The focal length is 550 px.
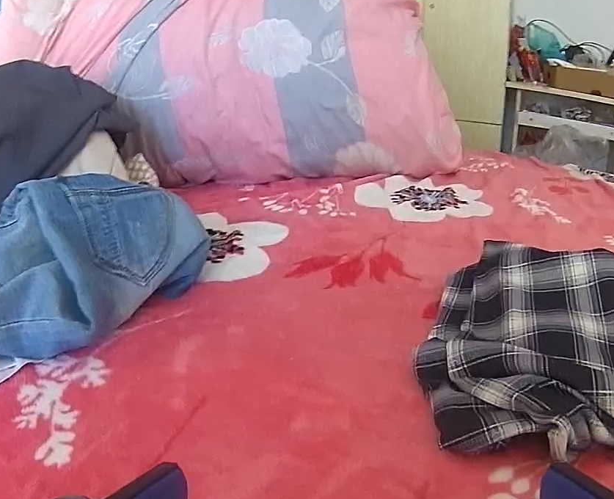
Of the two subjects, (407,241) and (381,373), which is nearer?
(381,373)

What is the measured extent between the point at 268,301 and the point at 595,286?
0.30m

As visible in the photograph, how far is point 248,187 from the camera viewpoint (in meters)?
0.95

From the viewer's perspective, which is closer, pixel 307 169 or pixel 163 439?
pixel 163 439

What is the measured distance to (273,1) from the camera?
2.877ft

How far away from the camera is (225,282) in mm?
578

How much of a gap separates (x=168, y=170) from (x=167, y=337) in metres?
0.53

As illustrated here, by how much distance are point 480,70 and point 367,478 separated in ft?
6.92

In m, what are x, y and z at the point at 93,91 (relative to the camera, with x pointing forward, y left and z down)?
(0.681, 0.288, -0.220)

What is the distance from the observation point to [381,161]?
973 millimetres

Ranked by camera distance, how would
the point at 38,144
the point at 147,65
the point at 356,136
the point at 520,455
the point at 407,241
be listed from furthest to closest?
the point at 356,136, the point at 147,65, the point at 407,241, the point at 38,144, the point at 520,455

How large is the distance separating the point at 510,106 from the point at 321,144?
151.6cm

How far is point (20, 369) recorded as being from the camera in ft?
1.29

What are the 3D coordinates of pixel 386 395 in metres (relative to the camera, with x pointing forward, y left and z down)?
(0.372, -0.056, 0.102)

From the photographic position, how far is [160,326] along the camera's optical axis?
475 mm

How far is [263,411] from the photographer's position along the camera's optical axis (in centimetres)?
35.5

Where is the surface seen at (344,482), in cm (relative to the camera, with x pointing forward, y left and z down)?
(28.6, -2.0, 13.0)

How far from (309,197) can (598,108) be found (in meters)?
1.70

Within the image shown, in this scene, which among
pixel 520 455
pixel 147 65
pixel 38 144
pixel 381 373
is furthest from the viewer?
pixel 147 65

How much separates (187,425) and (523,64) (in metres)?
2.23

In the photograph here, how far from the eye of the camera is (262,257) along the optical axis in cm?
64.3

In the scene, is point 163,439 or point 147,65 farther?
point 147,65

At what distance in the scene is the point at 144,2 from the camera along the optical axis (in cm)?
82.2
